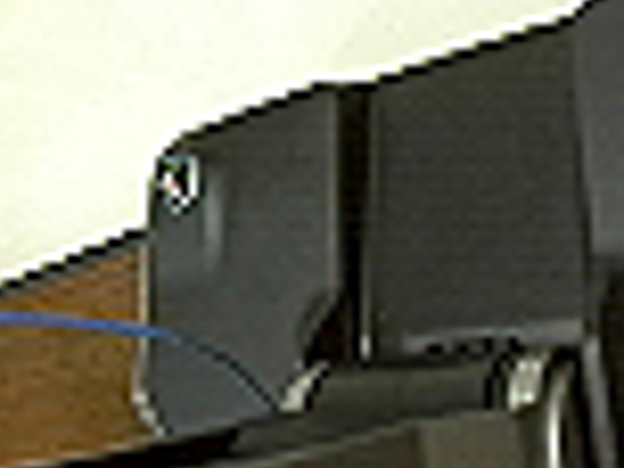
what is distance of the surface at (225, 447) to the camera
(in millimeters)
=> 341 millimeters.
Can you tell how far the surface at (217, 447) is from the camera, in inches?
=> 13.4 inches.
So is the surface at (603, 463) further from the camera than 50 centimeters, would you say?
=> No.
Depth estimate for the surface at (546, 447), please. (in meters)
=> 0.375 meters.
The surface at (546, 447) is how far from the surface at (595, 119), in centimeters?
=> 21.3 centimeters.
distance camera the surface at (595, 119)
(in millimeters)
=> 467 millimeters.
